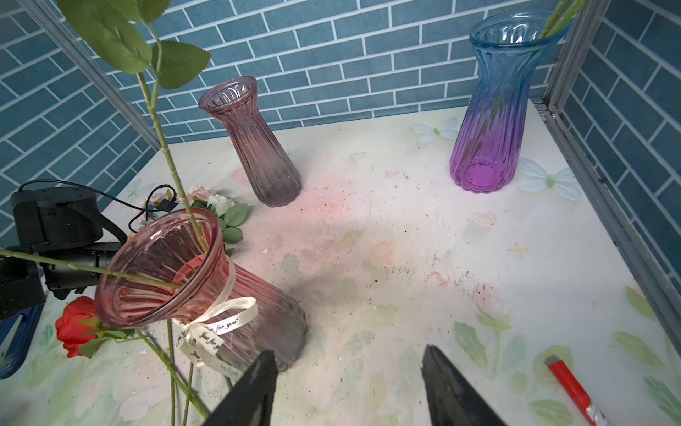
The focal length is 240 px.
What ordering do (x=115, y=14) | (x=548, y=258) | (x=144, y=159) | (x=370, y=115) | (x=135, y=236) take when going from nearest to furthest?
1. (x=115, y=14)
2. (x=135, y=236)
3. (x=548, y=258)
4. (x=370, y=115)
5. (x=144, y=159)

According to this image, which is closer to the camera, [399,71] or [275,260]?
[275,260]

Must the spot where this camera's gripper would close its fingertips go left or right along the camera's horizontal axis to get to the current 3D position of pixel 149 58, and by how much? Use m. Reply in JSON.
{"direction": "left", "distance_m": 0.139}

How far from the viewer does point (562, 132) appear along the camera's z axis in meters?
0.498

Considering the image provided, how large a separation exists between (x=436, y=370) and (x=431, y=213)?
37.6 centimetres

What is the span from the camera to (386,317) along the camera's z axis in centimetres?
34.0

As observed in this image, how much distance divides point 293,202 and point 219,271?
338 millimetres

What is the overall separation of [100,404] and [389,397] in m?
0.428

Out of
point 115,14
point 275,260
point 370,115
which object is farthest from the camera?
point 370,115

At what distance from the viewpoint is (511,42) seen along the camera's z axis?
12.56 inches

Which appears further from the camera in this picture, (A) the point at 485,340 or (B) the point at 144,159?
(B) the point at 144,159

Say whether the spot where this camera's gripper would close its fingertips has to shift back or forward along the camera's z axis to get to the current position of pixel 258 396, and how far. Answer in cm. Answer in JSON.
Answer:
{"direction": "back", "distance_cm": 2.0}

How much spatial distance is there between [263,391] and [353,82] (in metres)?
0.674

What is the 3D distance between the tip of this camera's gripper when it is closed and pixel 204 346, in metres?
0.150

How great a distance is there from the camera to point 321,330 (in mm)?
348

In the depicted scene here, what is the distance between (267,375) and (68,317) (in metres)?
0.525

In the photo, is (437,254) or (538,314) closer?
(538,314)

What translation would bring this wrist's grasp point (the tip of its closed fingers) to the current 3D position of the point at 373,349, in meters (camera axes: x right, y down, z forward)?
(0.037, 0.107, 0.225)

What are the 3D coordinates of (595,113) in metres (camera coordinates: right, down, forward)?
(0.485, -0.201, 0.465)

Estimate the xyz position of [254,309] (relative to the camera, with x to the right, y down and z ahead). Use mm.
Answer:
(-78, 68, 203)

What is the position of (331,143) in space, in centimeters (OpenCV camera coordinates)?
(-3.7, -19.3, 62.4)

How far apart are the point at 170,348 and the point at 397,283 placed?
37.2 centimetres

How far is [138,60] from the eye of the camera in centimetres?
16.6

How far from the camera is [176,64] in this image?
0.190 meters

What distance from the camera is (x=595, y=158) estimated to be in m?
0.464

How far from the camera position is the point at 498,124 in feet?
1.139

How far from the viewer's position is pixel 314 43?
22.48 inches
